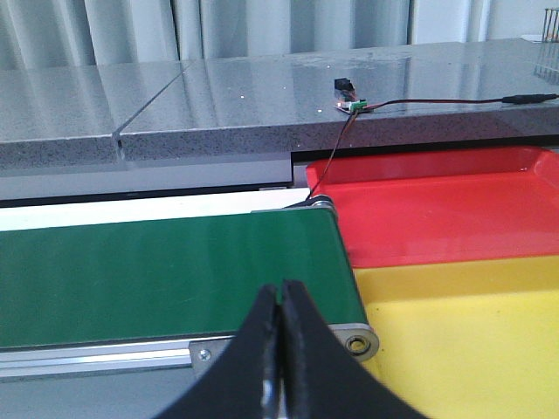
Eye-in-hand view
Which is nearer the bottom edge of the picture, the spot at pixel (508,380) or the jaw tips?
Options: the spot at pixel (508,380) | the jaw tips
the spot at pixel (508,380)

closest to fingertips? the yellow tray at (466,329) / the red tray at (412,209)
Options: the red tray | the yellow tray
the yellow tray

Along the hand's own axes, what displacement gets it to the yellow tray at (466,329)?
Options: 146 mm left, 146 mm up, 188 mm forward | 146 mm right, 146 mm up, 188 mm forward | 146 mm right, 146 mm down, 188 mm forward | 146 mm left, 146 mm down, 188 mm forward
146 mm right, 146 mm down, 188 mm forward

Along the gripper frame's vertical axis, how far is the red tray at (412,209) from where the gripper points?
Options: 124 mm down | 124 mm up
124 mm down

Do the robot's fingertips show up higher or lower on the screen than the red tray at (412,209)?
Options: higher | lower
lower

